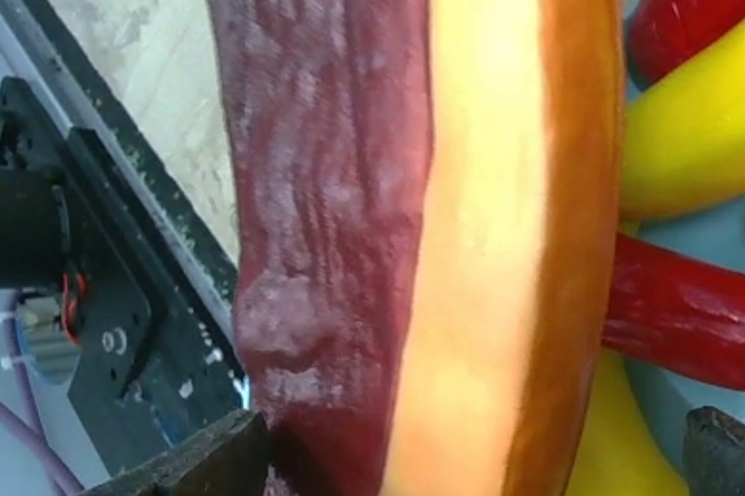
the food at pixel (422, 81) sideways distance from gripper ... left 0.3in
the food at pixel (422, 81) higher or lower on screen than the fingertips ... higher
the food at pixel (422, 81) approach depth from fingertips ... 0.9in
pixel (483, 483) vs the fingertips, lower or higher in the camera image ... lower
